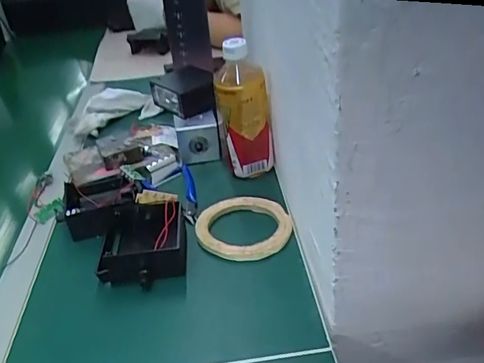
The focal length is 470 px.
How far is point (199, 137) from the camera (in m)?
0.708
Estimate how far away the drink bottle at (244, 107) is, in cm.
66.0
